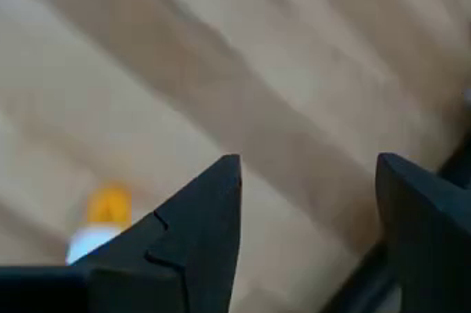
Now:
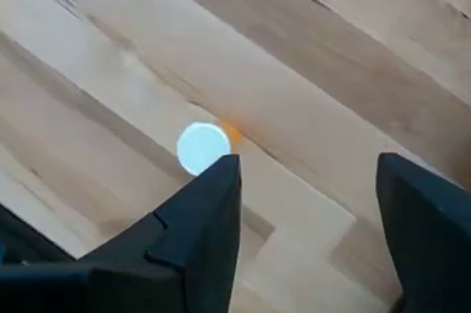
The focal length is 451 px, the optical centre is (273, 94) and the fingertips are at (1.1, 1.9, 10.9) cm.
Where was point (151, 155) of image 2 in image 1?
[19, 226]
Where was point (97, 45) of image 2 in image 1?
out of view
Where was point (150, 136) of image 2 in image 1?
[17, 202]
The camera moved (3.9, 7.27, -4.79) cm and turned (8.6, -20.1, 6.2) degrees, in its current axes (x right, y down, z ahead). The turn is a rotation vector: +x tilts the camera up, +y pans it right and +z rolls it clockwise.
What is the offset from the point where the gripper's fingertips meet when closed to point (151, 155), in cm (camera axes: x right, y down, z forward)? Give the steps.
Same point in image 1: (19, 226)
Lens distortion: small
Corrected for the turn = (19, 226) rotated by (-8.6, 20.1, -6.2) degrees = (208, 301)
Parallax in y = 301 − 155 = 146 px
Pixels from centre = 301 − 94 = 207 px
Depth = (focal length × move down − pixels from centre × move ahead) / parallax = (451 × 7.27 − 207 × (-4.79)) / 146 = (3278.77 − (-991.53)) / 146 = 4270.3 / 146 = 29.2 cm
Right of the camera = (x − centre x) × depth / focal length = (151 − 273) × 29.2 / 451 = -7.9 cm
Down from the camera = (y − centre y) × depth / focal length = (155 − 94) × 29.2 / 451 = 3.9 cm
Offset = (right, down, depth) − fingertips = (-7.9, 3.9, 29.2) − (1.1, 1.9, 10.9) = (-9.0, 2.0, 18.3) cm
Between the fingers? no
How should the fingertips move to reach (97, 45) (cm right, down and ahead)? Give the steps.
Same point in image 1: out of view, so can't triangulate
Estimated depth ≈ 29.0 cm
Right of the camera = (x − centre x) × depth / focal length = (97 − 273) × 29.0 / 451 = -11.3 cm
Down from the camera = (y − centre y) × depth / focal length = (45 − 94) × 29.0 / 451 = -3.2 cm
Offset = (right, down, depth) − fingertips = (-11.3, -3.2, 29.0) − (1.1, 1.9, 10.9) = (-12.4, -5.1, 18.1) cm
Between the fingers? no
